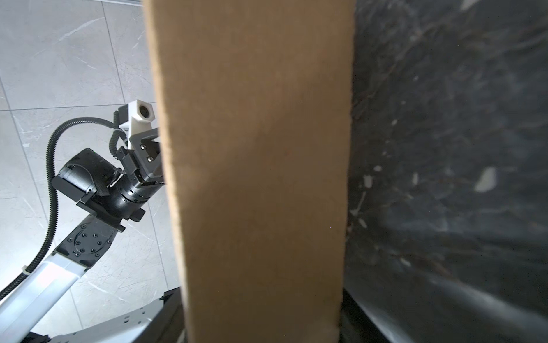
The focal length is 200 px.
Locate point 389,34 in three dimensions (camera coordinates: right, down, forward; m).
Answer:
(0.041, -0.045, 0.072)

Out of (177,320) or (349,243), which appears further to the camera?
(349,243)

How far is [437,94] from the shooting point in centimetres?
6.4

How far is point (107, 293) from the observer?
60.1 centimetres

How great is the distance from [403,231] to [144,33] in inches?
31.77

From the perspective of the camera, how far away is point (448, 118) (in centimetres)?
6.3

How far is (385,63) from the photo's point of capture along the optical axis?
0.075 metres

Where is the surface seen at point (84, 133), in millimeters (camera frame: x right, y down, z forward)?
(-553, -104, 540)

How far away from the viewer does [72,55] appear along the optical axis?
0.517 metres

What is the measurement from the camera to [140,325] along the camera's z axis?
34.8 centimetres

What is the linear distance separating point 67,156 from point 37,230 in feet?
0.686

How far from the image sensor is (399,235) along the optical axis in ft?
0.270

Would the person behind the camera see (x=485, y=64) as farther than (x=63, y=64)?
No

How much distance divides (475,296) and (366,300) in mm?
50

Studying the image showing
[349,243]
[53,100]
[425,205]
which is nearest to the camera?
[425,205]

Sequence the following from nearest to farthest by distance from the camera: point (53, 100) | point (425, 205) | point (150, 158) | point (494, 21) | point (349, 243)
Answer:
point (494, 21), point (425, 205), point (349, 243), point (150, 158), point (53, 100)

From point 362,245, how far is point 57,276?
1.485 feet

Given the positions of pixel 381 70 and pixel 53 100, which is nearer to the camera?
pixel 381 70

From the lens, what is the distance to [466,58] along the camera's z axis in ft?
0.187

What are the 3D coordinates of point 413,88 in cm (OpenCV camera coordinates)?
(4.7, -2.6, 6.9)

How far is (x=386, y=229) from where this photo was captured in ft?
0.284

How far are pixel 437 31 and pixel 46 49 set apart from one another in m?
0.828

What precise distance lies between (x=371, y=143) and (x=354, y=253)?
0.055 metres
